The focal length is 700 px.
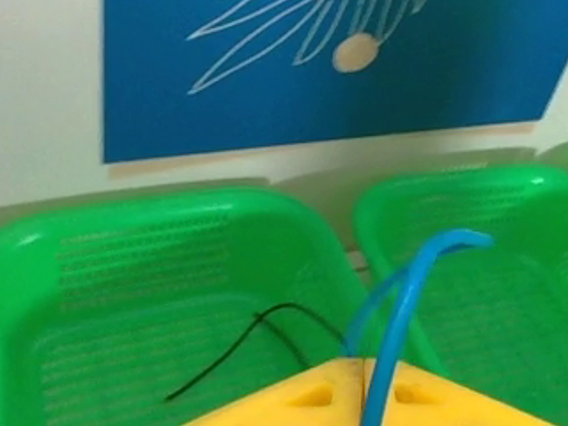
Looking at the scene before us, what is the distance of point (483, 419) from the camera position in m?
0.075

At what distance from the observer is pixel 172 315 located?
589 millimetres

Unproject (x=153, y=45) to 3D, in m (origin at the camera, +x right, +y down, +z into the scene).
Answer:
(-0.087, -0.113, 0.468)

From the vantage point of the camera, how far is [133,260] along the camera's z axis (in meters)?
0.556

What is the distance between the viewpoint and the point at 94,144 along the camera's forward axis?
51.2 cm

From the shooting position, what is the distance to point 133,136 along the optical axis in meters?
0.519

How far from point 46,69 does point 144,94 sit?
67 millimetres

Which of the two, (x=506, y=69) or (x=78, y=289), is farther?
(x=506, y=69)

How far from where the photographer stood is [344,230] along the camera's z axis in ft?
2.227

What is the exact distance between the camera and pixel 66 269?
1.765ft

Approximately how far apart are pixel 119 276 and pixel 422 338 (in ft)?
0.775

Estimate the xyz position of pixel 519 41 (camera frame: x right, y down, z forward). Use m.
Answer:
(0.204, -0.148, 0.576)

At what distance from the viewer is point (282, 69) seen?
1.699 feet

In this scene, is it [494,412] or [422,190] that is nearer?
[494,412]

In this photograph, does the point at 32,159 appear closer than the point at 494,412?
No

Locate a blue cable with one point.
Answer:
(397, 299)

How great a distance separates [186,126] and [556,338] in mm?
382

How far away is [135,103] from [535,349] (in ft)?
1.322
